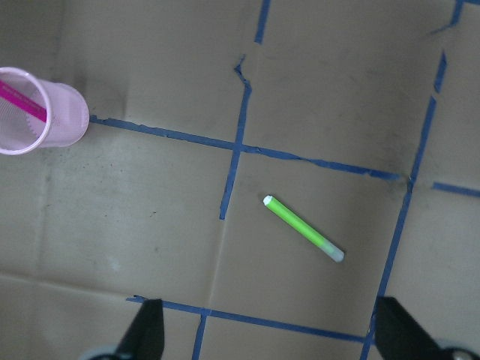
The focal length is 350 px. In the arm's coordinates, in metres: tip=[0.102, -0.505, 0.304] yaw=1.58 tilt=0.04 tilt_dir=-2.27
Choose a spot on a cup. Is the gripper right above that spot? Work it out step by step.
Cup: pixel (64, 121)
Where the gripper would land: (259, 208)
Gap right in the image ~ -0.221 m
Gap up in the image ~ 0.114 m
Image right, in the arm's axes = (cos(yaw), sin(yaw)) = (cos(1.58), sin(1.58)) = (-0.009, 1.000)
Image up, in the arm's axes = (-sin(yaw), cos(yaw)) = (-1.000, -0.009)
Move = gap right * image right + gap up * image up = -0.221 * (-0.009, 1.000) + 0.114 * (-1.000, -0.009) = (-0.112, -0.222) m
Goal = tip + move = (0.102, -0.505) + (-0.112, -0.222) = (-0.010, -0.727) m
Distance to move = sqrt((-0.112)**2 + (-0.222)**2) = 0.249 m
Lined up (within 0.02 m)? 0.249 >= 0.02, so no
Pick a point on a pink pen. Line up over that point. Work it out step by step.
Pink pen: pixel (22, 101)
Where the gripper would land: (259, 208)
Gap right in the image ~ -0.263 m
Gap up in the image ~ 0.135 m
Image right, in the arm's axes = (cos(yaw), sin(yaw)) = (cos(1.58), sin(1.58)) = (-0.009, 1.000)
Image up, in the arm's axes = (-sin(yaw), cos(yaw)) = (-1.000, -0.009)
Move = gap right * image right + gap up * image up = -0.263 * (-0.009, 1.000) + 0.135 * (-1.000, -0.009) = (-0.133, -0.264) m
Goal = tip + move = (0.102, -0.505) + (-0.133, -0.264) = (-0.031, -0.769) m
Distance to move = sqrt((-0.133)**2 + (-0.264)**2) = 0.296 m
Lined up already (within 0.02 m)? 0.296 >= 0.02, so no
